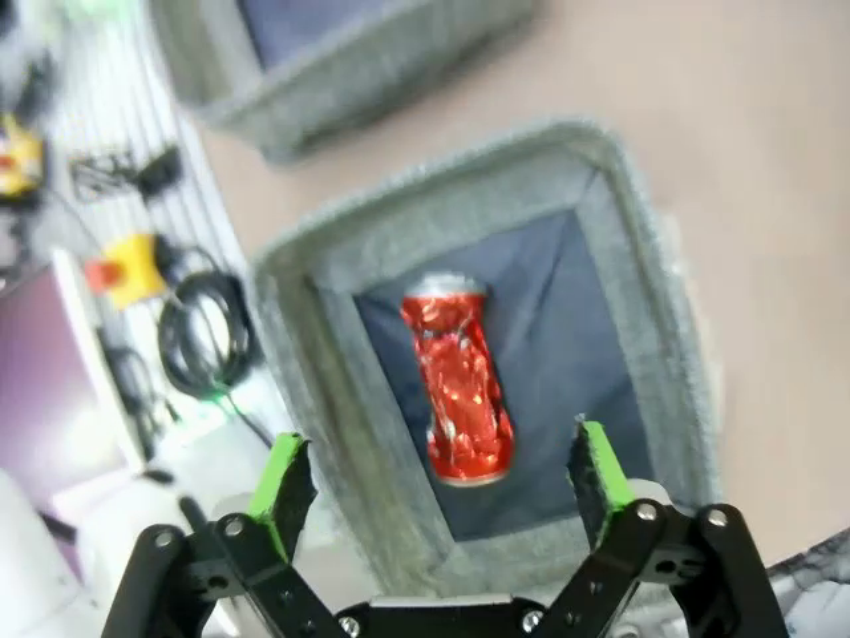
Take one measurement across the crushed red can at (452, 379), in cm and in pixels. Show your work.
True size ≈ 4.4 cm
Opposite edges: (426, 385), (495, 371)
Size in the image = √((495 - 426)² + (385 - 371)²) = 70 px
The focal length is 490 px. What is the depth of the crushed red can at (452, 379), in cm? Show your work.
Distance from the camera = focal length × true size / size in the image = 490 × 4.4 / 70 = 30.8 cm
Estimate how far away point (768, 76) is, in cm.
23.5
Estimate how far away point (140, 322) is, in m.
0.582
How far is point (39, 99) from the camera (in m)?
0.567
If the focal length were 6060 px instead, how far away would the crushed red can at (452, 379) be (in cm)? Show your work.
Distance from the camera = focal length × true size / size in the image = 6060 × 4.4 / 70 = 380.9 cm
